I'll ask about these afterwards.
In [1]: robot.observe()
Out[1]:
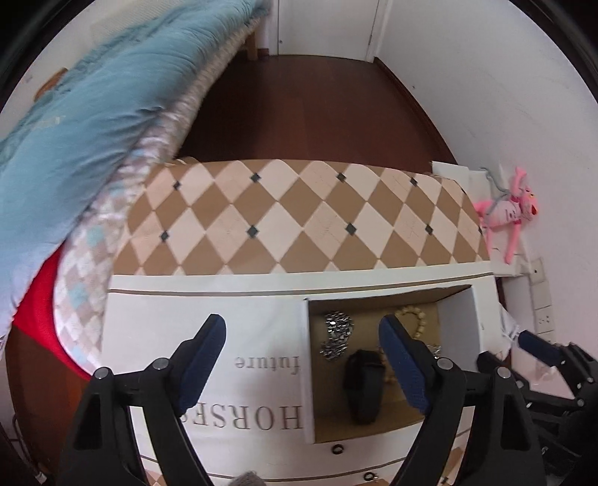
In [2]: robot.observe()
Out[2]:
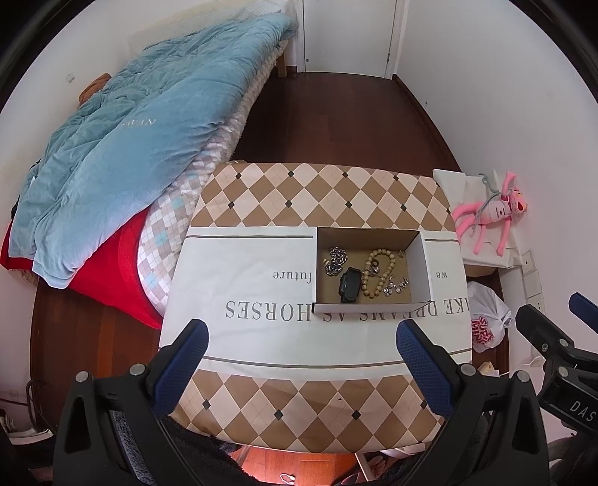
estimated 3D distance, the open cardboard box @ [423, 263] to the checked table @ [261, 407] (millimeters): 339
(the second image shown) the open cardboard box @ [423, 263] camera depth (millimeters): 323
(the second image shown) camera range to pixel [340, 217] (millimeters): 436
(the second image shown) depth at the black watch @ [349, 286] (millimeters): 324
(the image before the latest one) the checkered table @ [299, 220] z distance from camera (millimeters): 281
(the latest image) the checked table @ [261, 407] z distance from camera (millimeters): 295
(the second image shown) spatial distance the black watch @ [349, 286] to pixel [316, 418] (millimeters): 216
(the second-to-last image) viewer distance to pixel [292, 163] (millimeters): 315
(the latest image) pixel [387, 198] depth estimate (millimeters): 454
